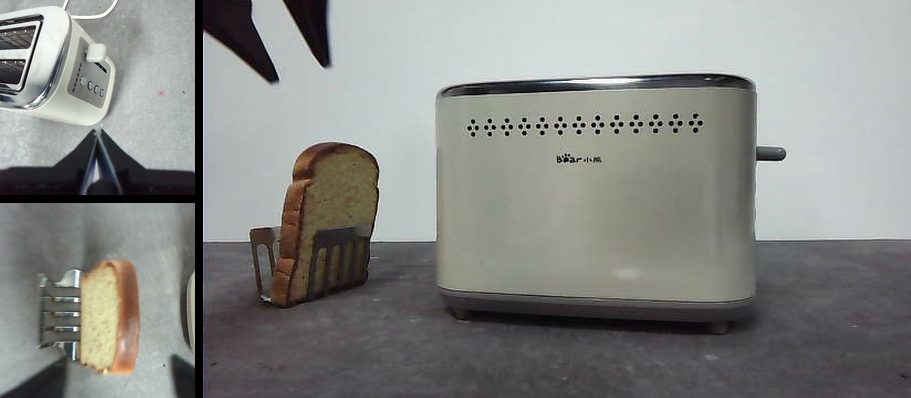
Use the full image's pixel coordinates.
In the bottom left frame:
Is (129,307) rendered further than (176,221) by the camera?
No

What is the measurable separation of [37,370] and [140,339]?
140mm

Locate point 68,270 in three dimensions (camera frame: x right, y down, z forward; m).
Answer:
(-0.038, -0.040, 0.343)

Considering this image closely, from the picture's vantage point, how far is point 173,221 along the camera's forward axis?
369 millimetres

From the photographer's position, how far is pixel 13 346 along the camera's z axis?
1.064 ft

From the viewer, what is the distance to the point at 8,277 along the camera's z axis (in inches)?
13.13

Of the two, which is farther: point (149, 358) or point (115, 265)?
point (149, 358)

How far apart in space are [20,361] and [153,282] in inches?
8.11

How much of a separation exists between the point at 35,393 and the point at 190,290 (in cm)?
28.2

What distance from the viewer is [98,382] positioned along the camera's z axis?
33.0 centimetres

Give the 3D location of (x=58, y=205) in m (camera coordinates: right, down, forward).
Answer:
(-0.052, -0.127, 0.353)

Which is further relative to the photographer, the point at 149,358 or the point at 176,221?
the point at 176,221

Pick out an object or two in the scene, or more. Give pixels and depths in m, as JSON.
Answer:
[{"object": "rack", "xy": [57, 315], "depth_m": 0.332}]

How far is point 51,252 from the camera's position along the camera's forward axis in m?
0.343

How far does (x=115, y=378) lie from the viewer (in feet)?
1.094

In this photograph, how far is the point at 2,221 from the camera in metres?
0.341

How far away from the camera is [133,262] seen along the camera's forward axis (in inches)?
13.97

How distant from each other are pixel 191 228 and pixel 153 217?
6.1cm
